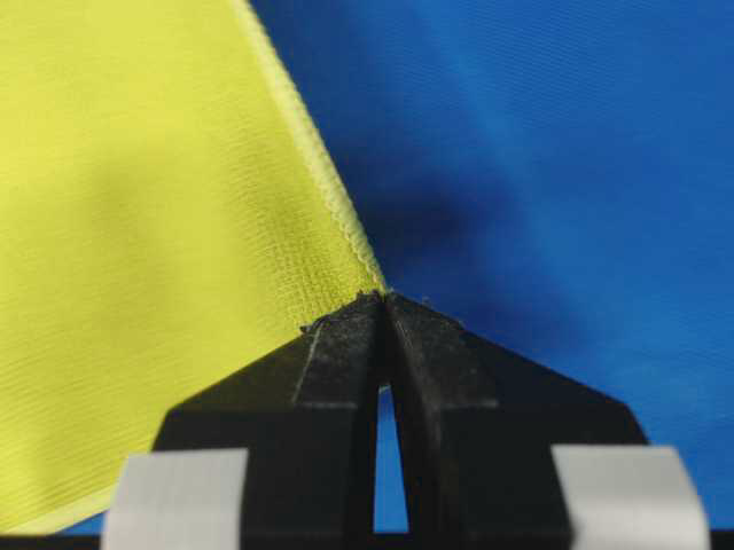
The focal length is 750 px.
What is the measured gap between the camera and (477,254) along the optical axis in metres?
0.228

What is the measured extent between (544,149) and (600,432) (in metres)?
0.169

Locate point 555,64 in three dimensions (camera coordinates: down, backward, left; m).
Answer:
(-0.070, -0.237, -0.061)

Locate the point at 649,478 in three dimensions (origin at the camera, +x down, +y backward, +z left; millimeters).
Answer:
(19, -72, -28)

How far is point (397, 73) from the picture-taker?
0.237 meters

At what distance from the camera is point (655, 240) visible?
23.0 cm

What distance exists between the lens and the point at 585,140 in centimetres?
23.4

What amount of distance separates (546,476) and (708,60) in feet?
0.683

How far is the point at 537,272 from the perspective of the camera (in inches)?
8.98

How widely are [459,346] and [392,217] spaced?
0.124 m

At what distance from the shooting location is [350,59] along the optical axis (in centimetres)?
23.6

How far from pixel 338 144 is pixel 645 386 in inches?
4.65

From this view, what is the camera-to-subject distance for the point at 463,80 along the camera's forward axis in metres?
0.237

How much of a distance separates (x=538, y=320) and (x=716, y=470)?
0.068 m

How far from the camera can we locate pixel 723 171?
9.13 inches

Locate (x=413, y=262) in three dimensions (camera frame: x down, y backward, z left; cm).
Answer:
(-0.7, -22.7, -1.6)

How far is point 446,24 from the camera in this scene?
0.238m
